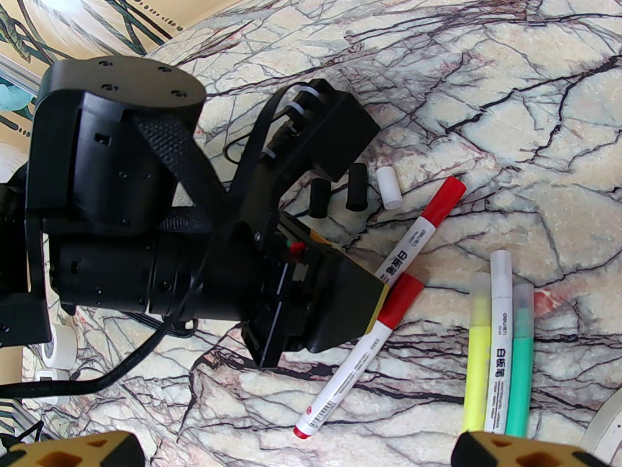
If a plan requires the red pen cap at [401, 296] to be right of the gripper in the camera view, is that requirement met?
Yes
To drag a selection box from the center of the white cap at [392, 197] to the center of the red pen cap at [401, 296] in top-origin pixel coordinates, would the y displacement be negative or positive?
Positive
